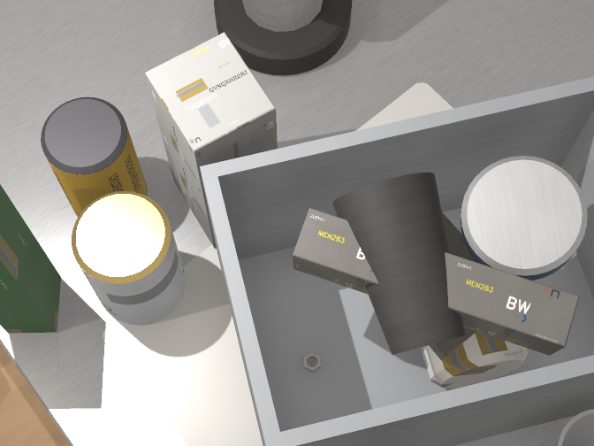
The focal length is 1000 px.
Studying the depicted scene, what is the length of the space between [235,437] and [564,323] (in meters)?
0.272

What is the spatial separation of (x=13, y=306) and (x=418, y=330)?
307 mm

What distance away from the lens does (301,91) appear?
2.961 ft

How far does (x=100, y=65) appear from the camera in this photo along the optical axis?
35.95 inches

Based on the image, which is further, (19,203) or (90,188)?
(19,203)

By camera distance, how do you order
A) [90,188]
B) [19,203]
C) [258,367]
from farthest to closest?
[19,203], [90,188], [258,367]

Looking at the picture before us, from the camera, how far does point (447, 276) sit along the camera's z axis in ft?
2.221

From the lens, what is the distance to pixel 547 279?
0.830 m

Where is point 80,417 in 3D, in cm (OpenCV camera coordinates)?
(-17.2, 15.5, 78.9)

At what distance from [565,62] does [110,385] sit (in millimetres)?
494

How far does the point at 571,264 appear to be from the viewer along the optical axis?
835 mm

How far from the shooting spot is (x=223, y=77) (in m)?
0.695

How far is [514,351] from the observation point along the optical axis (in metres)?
0.738

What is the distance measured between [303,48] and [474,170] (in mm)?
197

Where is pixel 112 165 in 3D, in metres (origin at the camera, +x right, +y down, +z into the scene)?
(-0.139, -0.043, 0.748)

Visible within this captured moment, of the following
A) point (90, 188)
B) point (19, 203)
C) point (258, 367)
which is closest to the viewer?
point (258, 367)

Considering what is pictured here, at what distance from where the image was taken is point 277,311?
81.9 cm

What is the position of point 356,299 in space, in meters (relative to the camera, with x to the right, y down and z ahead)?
(0.049, 0.063, 0.823)

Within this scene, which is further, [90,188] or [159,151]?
[159,151]

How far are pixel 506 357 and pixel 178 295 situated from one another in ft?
0.864

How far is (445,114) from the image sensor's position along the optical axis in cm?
70.0

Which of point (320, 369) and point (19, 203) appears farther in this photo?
point (19, 203)

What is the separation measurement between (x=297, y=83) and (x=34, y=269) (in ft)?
0.990
